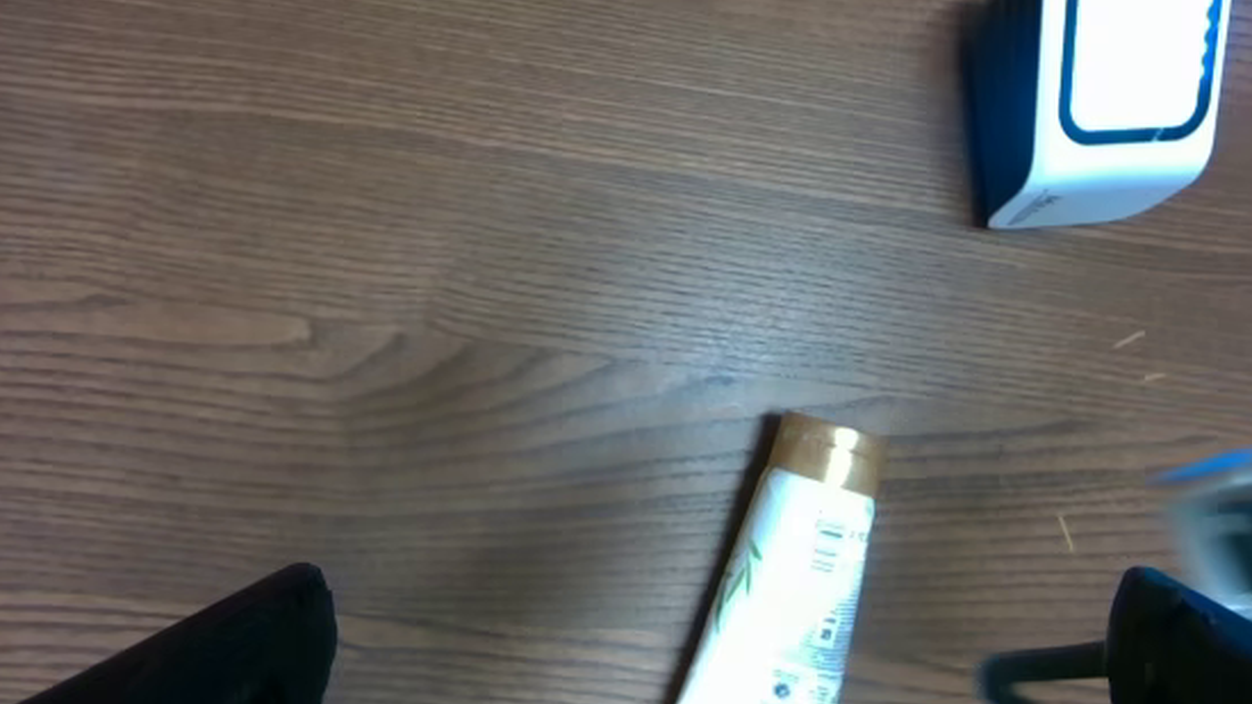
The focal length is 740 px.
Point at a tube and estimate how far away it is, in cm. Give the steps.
Position in the image: (765, 675)
Edges: (722, 579), (853, 618)
Size in the image = √((853 − 722)² + (618 − 579)²) = 137 px
Actual size ≈ 5.8 cm
Depth = focal length × actual size ÷ size in the image = 740 × 5.8 ÷ 137 = 31.3 cm
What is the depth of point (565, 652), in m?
0.33
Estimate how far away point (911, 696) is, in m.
0.35
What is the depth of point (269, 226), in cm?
32.2
